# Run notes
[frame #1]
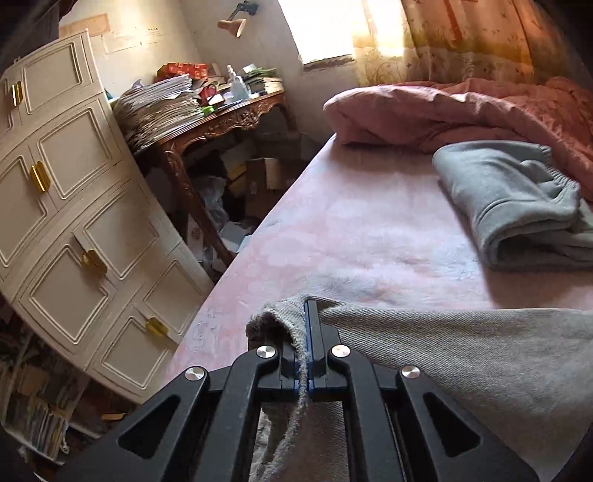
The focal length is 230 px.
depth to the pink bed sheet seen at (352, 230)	31.3 cm
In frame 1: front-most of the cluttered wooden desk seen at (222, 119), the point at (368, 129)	The point at (368, 129)
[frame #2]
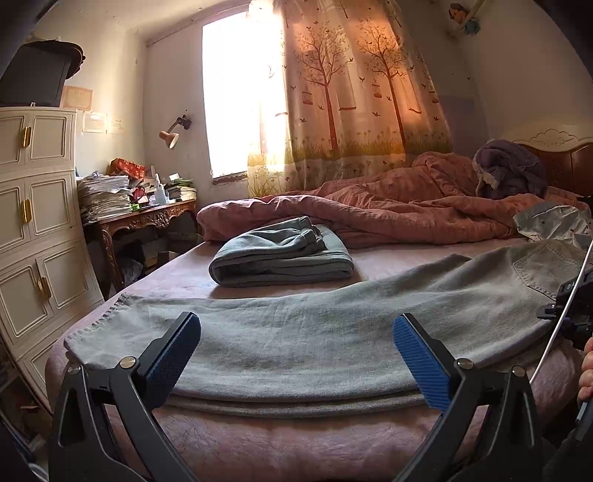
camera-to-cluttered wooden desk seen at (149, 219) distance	107.7 cm
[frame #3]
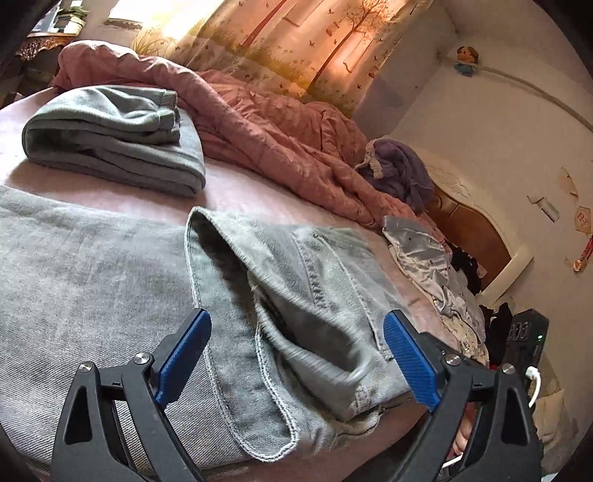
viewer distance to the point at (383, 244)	65.6 cm
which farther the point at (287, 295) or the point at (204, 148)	The point at (204, 148)
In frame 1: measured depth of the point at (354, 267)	26.1 cm
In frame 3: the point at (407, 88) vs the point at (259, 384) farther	The point at (407, 88)
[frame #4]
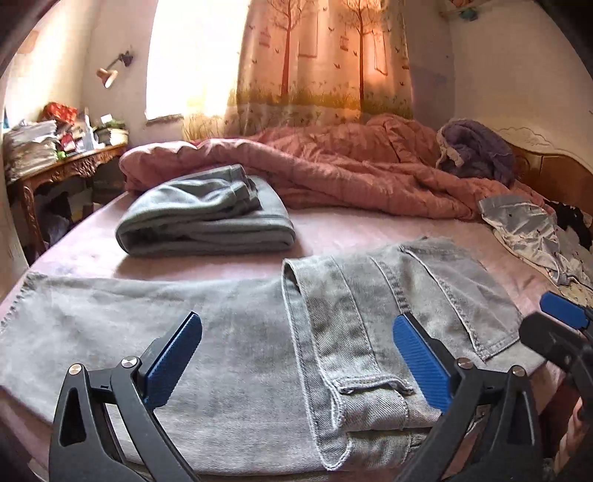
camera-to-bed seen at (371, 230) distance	44.2 cm
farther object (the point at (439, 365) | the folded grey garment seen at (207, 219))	The folded grey garment seen at (207, 219)
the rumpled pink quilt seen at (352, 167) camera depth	57.6 cm
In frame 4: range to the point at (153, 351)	7.0 cm
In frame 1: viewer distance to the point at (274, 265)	30.2 cm
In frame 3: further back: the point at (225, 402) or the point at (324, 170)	The point at (324, 170)
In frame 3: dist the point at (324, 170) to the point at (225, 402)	61.1 cm
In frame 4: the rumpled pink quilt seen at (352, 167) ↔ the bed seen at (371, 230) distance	22.6 cm
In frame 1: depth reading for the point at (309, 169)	53.0 cm
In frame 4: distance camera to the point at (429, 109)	125.1 cm
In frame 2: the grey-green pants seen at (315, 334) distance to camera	25.1 cm
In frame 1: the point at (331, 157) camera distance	55.3 cm
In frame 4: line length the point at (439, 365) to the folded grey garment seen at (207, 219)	34.3 cm
